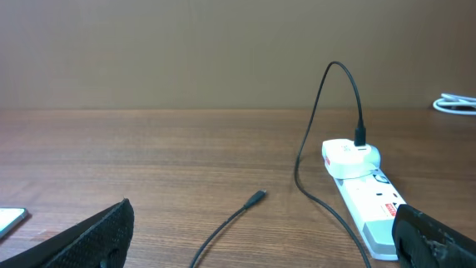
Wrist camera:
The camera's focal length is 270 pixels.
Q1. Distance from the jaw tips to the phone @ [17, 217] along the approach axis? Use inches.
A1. Approximately 7.3 inches.

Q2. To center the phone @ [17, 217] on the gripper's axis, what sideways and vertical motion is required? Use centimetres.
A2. Left 31.7 centimetres, down 18.9 centimetres.

